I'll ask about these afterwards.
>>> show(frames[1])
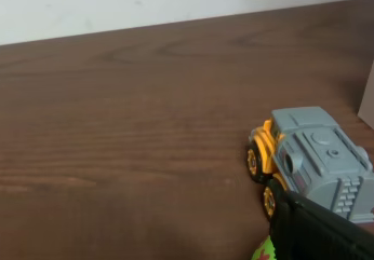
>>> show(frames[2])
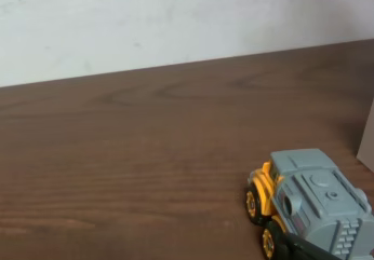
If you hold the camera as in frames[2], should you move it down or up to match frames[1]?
Down
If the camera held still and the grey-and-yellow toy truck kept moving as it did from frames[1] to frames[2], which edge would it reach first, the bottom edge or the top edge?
The bottom edge
